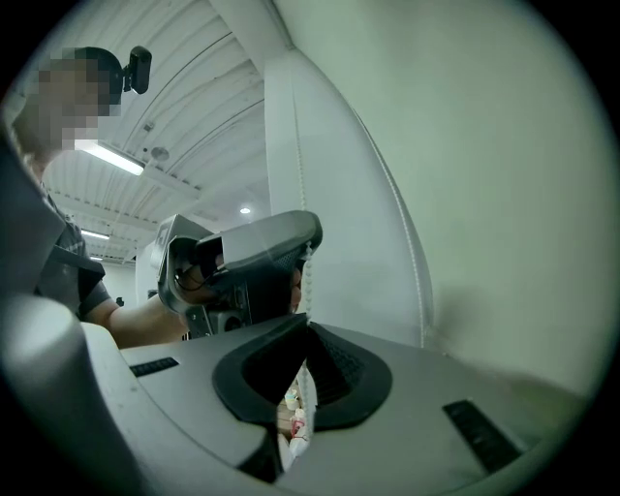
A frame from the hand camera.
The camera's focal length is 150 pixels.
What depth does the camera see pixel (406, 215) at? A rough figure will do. 8 in
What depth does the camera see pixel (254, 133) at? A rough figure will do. 50 in
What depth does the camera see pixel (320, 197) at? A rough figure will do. 10 in
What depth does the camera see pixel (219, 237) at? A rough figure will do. 4 in
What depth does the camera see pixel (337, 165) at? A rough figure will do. 10 in
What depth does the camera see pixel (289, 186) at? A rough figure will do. 11 in
